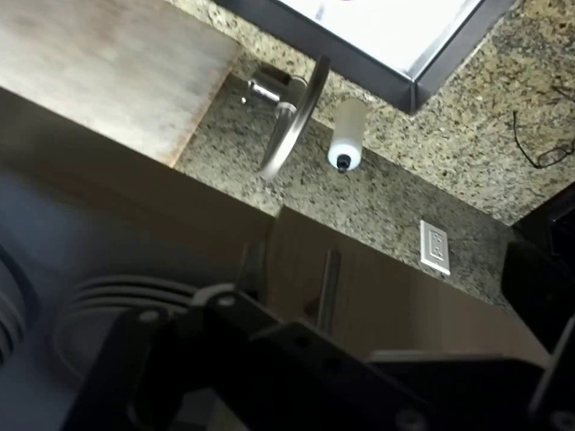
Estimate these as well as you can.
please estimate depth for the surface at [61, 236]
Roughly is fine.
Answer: Somewhere near 13 inches.
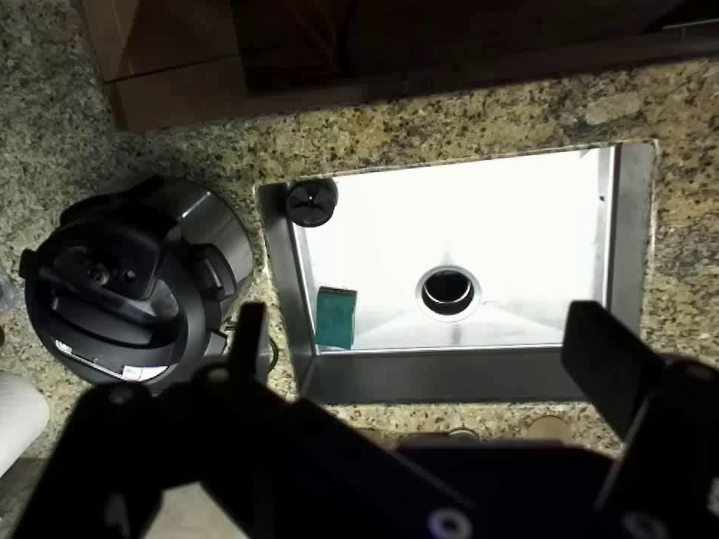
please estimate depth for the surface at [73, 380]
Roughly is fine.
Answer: Somewhere near 39 inches.
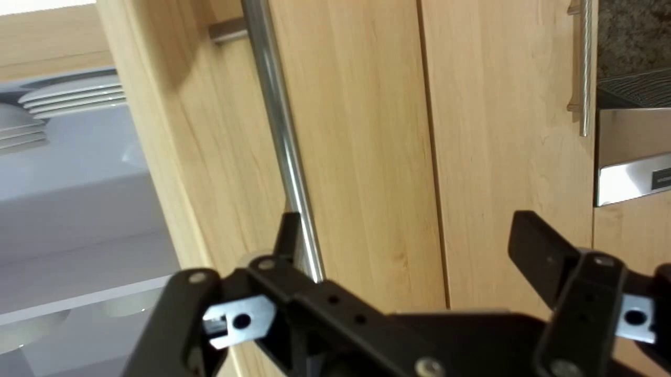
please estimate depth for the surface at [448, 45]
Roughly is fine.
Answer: Somewhere near 19 inches.
